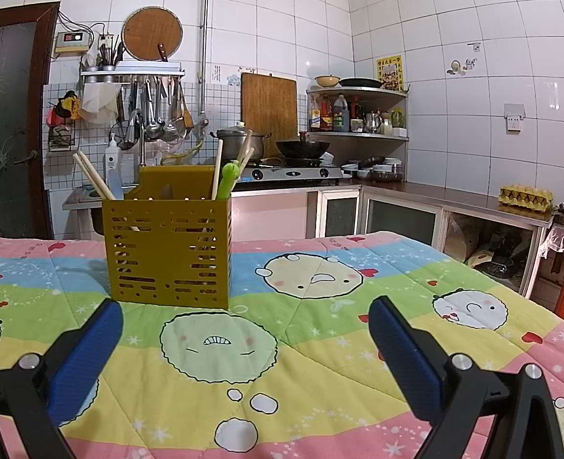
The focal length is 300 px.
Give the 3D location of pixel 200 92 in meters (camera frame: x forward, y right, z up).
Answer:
(1.628, -0.477, 0.825)

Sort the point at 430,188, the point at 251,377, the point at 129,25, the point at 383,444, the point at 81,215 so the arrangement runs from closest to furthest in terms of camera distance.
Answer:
the point at 383,444 < the point at 251,377 < the point at 81,215 < the point at 129,25 < the point at 430,188

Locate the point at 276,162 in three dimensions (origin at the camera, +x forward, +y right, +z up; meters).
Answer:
(1.713, -0.029, 0.385)

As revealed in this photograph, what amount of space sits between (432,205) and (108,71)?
1.792 meters

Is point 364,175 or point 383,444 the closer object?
point 383,444

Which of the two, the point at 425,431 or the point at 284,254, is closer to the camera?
the point at 425,431

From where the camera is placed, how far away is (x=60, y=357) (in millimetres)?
61

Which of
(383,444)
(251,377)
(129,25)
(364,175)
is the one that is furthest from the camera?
(364,175)

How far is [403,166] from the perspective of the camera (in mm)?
2059

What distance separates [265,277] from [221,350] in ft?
0.566

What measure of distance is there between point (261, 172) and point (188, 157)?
0.525 meters

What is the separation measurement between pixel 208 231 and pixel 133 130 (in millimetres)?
1382

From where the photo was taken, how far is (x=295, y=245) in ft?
1.778

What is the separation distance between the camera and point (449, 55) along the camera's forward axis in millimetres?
1547

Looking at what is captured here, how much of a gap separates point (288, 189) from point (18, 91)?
1.611 m

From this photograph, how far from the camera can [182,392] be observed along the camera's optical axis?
0.664ft

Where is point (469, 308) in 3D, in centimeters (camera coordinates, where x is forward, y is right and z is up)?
(30.5, 23.0, -9.8)

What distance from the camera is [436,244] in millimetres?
1339

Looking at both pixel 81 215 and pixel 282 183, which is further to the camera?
pixel 282 183

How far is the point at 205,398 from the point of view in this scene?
201mm

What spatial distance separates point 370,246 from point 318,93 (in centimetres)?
181.7

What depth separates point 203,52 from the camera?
1.564m

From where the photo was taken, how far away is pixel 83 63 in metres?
1.172
